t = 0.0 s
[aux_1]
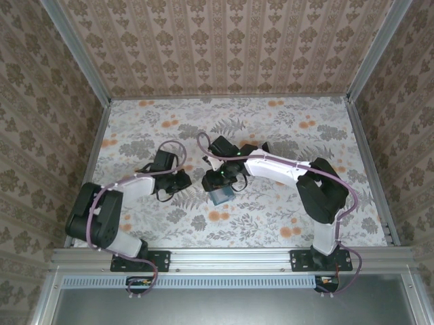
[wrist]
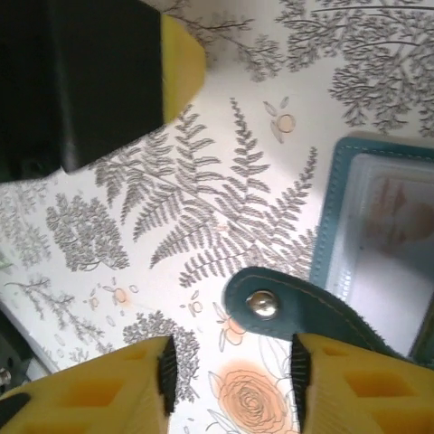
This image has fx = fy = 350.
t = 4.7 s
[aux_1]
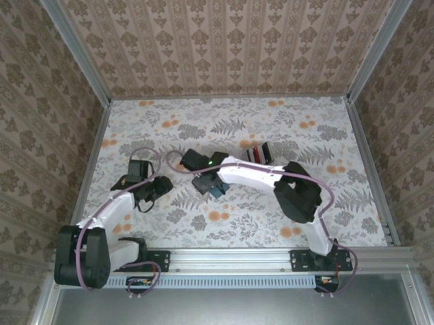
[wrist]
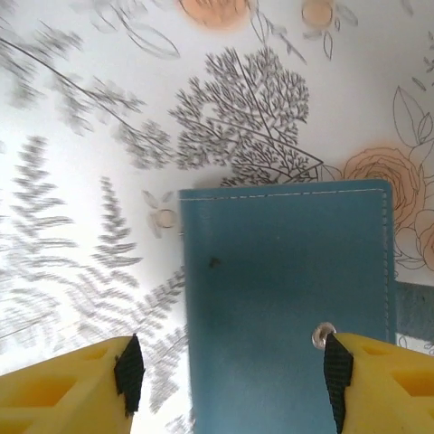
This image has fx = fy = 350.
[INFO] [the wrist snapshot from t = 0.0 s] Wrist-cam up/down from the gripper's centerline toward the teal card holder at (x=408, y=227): up
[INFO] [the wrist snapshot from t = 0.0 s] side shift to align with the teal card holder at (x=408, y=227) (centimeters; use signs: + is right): +6.0
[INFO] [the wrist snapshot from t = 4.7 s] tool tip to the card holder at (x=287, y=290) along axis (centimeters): 3.0
